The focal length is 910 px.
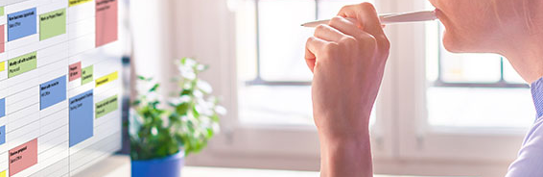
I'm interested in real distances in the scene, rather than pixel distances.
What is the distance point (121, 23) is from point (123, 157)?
0.58 ft

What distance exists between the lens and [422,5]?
237 cm

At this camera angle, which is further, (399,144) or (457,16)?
(399,144)

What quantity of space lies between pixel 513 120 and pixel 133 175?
138 centimetres

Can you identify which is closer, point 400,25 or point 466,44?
point 466,44

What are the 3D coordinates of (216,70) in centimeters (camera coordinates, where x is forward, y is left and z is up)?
(256, 16, 5)

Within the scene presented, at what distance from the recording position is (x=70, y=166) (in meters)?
1.03

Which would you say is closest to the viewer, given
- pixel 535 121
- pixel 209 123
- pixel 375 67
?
pixel 535 121

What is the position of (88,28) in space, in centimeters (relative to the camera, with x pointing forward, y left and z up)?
(103, 21, 7)

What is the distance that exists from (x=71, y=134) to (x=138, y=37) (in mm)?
1323

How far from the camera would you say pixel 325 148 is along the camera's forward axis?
92 centimetres

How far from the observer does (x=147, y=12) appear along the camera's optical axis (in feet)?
7.80

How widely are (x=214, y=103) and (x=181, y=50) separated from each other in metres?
0.85

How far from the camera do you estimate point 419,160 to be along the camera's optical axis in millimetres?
2491

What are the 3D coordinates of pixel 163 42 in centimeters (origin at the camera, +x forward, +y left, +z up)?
(251, 30, 13)

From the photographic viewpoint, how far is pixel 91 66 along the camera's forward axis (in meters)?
1.05

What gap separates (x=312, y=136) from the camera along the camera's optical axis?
8.27 feet

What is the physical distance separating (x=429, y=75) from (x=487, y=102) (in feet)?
0.57

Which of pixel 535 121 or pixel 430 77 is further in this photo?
pixel 430 77

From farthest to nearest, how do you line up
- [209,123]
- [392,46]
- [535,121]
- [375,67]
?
[392,46]
[209,123]
[375,67]
[535,121]

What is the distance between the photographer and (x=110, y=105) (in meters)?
1.13

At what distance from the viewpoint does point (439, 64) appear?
2.46 meters

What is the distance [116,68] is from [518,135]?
1.52m
